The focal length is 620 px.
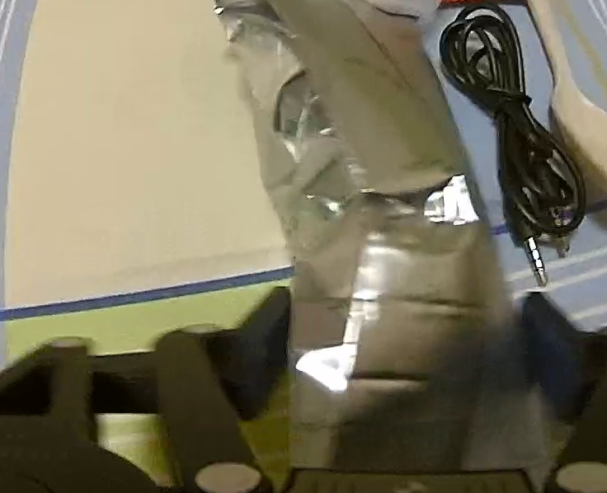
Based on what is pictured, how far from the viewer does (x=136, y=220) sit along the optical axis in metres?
0.182

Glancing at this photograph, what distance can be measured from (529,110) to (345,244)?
0.350 ft

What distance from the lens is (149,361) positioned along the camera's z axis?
96mm

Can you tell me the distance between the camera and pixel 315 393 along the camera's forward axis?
0.361 ft

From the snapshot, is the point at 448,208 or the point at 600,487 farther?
the point at 448,208

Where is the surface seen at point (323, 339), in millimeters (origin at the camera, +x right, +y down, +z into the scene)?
(3, 17, 111)

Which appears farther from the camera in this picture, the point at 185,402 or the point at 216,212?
the point at 216,212

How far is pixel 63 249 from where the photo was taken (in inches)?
6.97

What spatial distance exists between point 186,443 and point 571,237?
0.487 ft

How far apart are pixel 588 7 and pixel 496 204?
111 millimetres

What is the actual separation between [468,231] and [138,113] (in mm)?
127

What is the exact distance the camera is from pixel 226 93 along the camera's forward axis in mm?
201

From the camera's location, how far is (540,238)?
0.597 ft

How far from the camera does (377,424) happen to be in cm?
10.9

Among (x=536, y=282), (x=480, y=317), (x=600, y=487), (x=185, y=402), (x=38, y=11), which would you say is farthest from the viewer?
(x=38, y=11)

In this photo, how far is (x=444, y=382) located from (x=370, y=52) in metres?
0.076

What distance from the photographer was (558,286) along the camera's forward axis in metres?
0.175

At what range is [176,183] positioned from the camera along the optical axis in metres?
0.187

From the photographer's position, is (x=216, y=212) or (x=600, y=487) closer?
(x=600, y=487)

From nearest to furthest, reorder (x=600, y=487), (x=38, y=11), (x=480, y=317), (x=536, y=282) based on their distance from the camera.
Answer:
1. (x=600, y=487)
2. (x=480, y=317)
3. (x=536, y=282)
4. (x=38, y=11)

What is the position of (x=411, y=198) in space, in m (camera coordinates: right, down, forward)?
(0.020, -0.009, 0.114)

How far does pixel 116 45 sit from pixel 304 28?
0.105 metres

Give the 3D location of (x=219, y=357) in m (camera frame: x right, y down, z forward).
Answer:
(-0.014, 0.019, 0.102)
